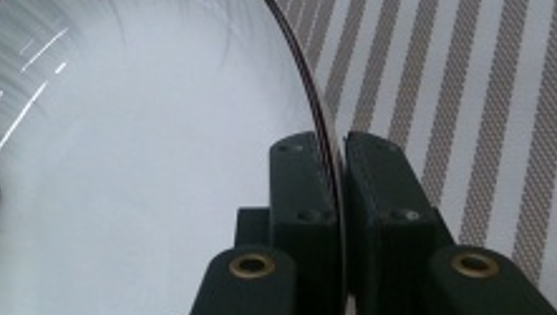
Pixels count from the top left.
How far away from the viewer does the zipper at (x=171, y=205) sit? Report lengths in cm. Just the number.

no zipper visible

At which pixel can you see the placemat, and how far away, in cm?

(x=495, y=34), 24.9 cm

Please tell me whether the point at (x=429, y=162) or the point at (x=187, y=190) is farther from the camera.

point at (x=429, y=162)

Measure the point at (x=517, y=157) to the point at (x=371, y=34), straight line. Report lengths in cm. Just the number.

11.0

